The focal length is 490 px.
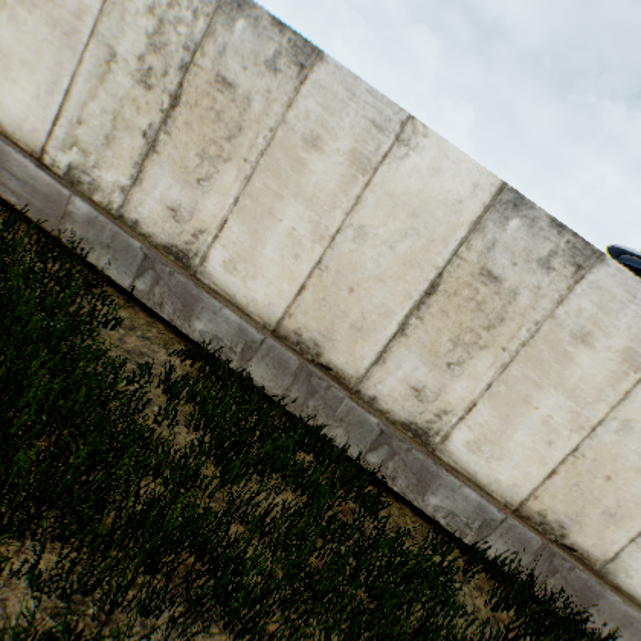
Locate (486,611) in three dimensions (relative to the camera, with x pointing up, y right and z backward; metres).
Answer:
(-3.27, 1.87, -5.14)

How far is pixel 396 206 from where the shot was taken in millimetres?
5499

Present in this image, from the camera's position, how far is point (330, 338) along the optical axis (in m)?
5.94

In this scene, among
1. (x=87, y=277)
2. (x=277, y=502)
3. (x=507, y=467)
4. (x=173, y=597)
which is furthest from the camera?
(x=87, y=277)

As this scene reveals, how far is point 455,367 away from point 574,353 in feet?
4.28

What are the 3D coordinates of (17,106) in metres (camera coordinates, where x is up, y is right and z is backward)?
(2.63, -3.73, -6.59)

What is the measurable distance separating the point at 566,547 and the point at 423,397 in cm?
252

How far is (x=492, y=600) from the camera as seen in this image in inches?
212

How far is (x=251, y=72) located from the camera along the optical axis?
18.8 ft

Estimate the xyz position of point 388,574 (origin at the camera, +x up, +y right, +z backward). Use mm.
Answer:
(-2398, 645, -4399)

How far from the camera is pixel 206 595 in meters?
3.36

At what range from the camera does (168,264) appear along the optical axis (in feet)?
20.8

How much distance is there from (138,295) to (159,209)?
1.12 m

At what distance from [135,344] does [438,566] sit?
420 centimetres

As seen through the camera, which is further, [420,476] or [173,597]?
[420,476]

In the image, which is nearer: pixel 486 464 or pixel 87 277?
pixel 486 464

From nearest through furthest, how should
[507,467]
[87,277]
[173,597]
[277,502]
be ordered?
[173,597], [277,502], [507,467], [87,277]

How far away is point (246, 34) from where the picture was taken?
5.67 m

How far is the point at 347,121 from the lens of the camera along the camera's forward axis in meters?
5.51

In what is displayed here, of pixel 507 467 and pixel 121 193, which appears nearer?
pixel 507 467

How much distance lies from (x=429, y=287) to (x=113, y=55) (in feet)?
15.0

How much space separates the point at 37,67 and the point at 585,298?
6.98 m

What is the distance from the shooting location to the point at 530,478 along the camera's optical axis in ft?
18.1
